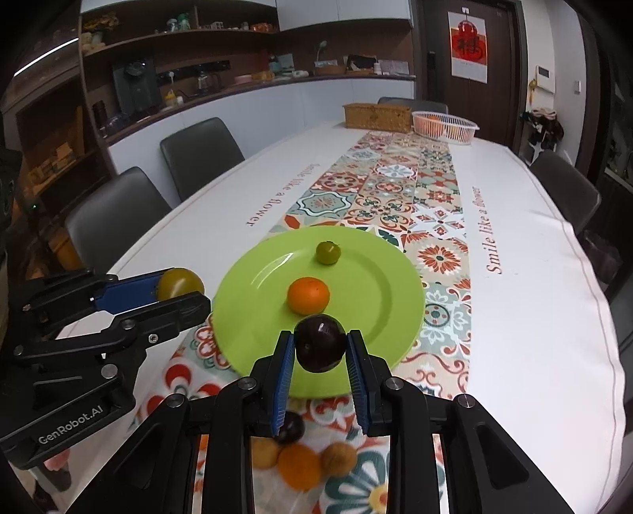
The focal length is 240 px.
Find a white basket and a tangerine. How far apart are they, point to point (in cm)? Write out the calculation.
White basket: pixel (436, 125), depth ≈ 65.9 cm
Tangerine: pixel (308, 293), depth ≈ 22.6 cm
Difference across the image ≈ 66.3 cm
Depth difference = 65.9 − 22.6 = 43.3 cm
Distance = √(difference across the image² + depth difference²) = √(66.3² + 43.3²) = 79.2 cm
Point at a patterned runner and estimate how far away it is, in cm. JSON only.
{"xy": [392, 186], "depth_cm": 44.4}
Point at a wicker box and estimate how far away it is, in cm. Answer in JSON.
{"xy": [394, 118], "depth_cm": 75.0}
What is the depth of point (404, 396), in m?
0.068
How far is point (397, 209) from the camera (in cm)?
38.0
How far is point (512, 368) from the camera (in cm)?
17.3
